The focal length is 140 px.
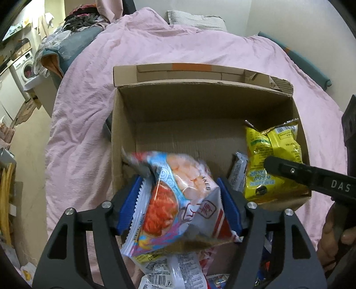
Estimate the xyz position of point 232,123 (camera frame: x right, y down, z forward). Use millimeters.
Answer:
(106, -38, 254)

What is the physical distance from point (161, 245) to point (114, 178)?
7.3cm

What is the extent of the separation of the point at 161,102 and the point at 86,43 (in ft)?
1.493

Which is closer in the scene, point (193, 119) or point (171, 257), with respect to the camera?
point (171, 257)

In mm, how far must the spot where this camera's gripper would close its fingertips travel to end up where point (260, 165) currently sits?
97

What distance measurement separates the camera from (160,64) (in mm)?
285

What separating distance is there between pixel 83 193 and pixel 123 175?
13.6cm

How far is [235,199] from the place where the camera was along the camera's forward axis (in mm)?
82

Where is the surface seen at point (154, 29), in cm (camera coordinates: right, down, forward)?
(-14.6, -69.3, 61.3)

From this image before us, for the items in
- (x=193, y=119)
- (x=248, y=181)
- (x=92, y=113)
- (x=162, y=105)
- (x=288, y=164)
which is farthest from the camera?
(x=92, y=113)

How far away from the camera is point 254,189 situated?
0.437ft

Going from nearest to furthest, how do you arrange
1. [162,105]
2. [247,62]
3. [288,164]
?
[288,164] < [162,105] < [247,62]

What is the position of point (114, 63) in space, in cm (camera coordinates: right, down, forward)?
(-21.6, -26.6, 36.8)

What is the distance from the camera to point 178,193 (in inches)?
3.80

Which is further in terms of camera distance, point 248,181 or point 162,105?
point 162,105

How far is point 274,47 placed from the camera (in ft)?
2.222

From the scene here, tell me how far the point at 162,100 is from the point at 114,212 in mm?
146

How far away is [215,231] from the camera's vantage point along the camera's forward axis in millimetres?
94

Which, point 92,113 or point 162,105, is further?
point 92,113

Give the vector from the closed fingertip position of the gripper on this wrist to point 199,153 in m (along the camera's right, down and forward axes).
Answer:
(0.035, -0.017, 0.102)

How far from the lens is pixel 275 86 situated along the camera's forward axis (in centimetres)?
21.3

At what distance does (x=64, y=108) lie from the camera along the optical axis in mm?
237

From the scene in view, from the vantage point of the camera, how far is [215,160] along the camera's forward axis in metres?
0.231

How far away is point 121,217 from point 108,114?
0.935 feet

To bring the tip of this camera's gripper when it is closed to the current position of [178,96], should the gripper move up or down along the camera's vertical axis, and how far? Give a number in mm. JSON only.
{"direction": "up", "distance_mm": 94}

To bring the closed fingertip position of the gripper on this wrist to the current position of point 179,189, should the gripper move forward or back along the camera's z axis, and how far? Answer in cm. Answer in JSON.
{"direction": "back", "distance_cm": 3.3}

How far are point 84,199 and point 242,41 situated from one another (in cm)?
121.0
